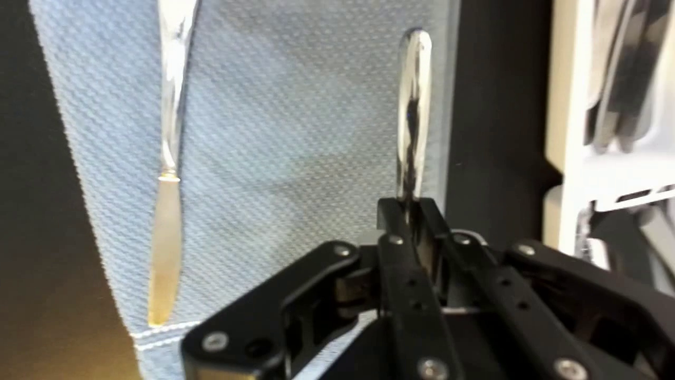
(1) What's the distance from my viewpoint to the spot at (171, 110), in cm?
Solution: Estimated at 20.9 cm.
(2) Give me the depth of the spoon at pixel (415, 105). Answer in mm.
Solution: Approximately 160 mm.
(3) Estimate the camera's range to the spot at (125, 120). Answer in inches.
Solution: Close to 8.3 in.
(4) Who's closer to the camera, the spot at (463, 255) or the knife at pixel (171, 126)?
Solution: Pretty sure it's the spot at (463, 255).
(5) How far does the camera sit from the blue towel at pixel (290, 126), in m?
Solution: Close to 0.222 m.
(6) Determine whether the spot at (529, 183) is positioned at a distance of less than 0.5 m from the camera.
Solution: yes
